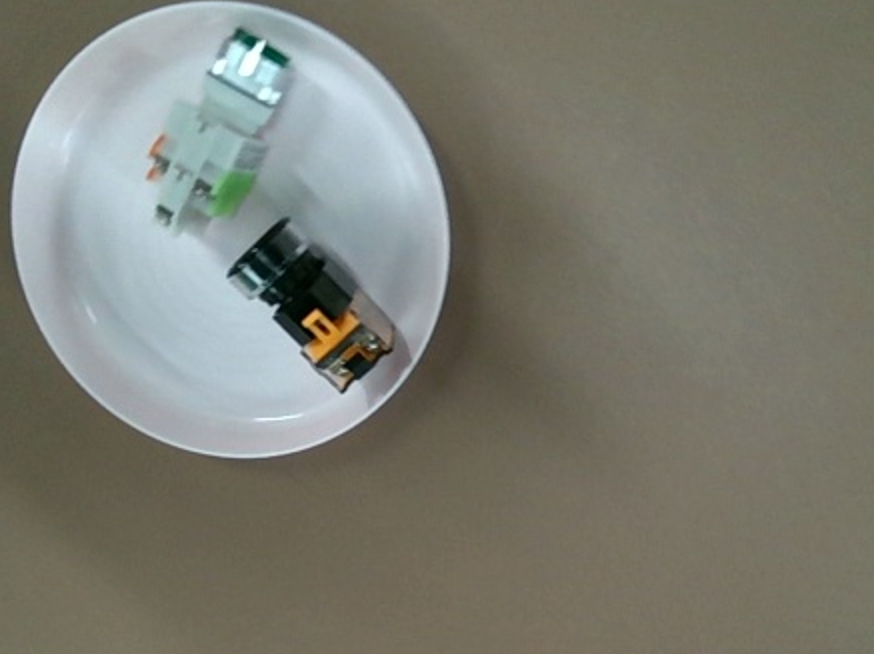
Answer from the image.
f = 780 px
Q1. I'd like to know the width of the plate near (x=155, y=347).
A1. 0.184 m

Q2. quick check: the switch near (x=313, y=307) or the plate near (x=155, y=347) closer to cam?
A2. the switch

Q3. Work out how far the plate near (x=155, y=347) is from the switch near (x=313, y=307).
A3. 0.093 m

